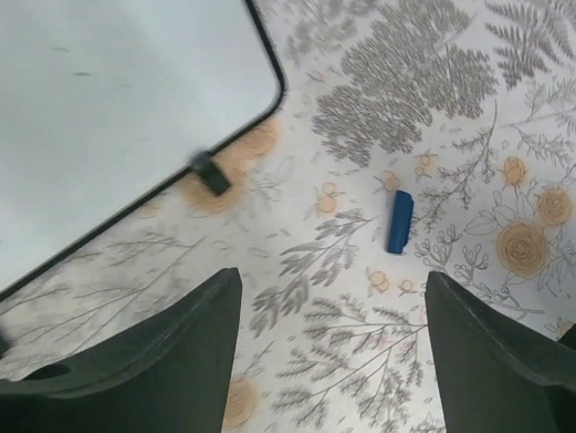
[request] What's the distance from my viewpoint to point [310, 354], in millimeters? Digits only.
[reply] 304
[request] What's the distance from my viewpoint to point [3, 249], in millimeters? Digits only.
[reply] 264
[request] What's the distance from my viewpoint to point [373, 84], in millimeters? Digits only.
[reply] 336
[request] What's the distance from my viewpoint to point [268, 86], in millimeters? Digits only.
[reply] 287
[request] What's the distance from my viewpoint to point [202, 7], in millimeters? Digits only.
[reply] 241
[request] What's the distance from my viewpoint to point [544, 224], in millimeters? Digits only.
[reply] 324
